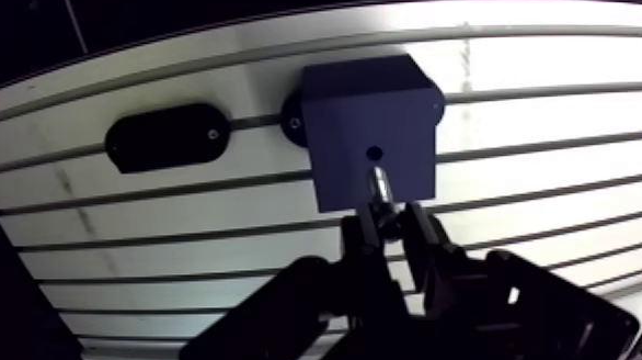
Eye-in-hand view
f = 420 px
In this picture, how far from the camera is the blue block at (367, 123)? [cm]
23.2 cm
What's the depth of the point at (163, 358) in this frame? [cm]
45.7 cm
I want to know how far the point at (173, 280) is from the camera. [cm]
39.6 cm
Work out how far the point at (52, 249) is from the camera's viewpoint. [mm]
378 mm
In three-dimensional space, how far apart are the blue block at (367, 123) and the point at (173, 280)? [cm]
27.3 cm
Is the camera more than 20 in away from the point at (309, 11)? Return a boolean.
false
